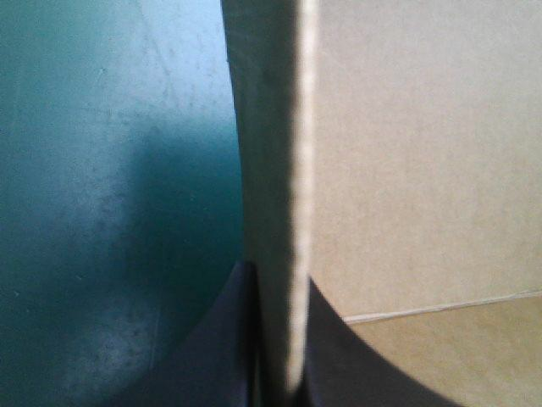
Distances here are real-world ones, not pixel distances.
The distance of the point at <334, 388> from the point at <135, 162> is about 21.4 centimetres.
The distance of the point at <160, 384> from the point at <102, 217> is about 19.6 centimetres.
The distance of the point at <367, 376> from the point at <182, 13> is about 26.1 centimetres.
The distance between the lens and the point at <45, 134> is 23.6 centimetres.
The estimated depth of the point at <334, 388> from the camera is 6.2 centimetres.
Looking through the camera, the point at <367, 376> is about 6.5 centimetres away.
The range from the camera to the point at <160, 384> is 6.4 centimetres.
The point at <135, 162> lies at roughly 25.2 centimetres from the camera.
